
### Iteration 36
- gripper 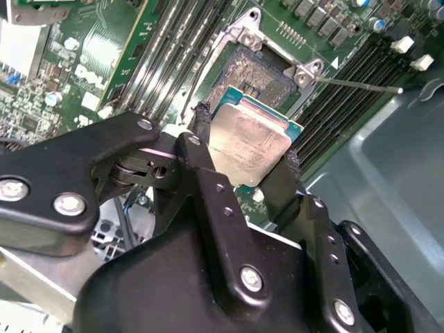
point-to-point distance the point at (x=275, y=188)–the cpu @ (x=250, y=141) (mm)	28

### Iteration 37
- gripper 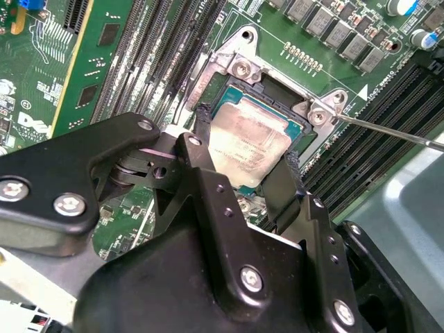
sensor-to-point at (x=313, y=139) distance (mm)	151
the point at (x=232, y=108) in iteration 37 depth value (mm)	135

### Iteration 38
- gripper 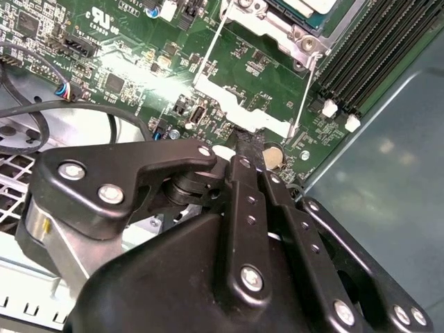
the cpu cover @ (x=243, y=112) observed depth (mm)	194
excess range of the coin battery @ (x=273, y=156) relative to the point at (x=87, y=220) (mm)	143
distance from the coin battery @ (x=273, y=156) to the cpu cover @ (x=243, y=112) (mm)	41

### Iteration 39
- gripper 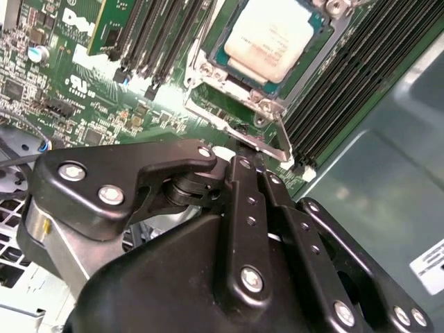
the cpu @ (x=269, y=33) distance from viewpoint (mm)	161
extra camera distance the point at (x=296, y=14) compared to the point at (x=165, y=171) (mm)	61
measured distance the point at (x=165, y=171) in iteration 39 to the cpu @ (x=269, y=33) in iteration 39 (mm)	113
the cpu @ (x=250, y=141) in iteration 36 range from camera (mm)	142
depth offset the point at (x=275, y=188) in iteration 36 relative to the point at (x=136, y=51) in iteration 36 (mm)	-28
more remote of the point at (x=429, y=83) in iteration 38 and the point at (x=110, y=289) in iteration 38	point at (x=429, y=83) in iteration 38
